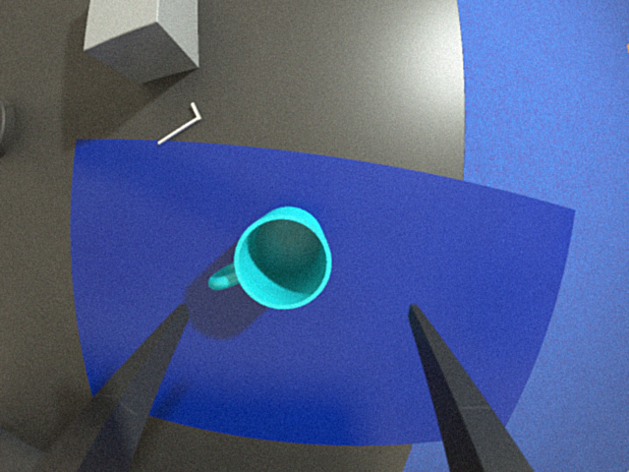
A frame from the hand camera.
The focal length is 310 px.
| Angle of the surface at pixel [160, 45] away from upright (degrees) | 0 |
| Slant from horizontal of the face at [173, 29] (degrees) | 90 |
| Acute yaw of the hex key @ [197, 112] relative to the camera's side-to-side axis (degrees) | 27 |
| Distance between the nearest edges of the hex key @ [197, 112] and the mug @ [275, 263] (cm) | 12 |
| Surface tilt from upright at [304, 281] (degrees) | 0 |
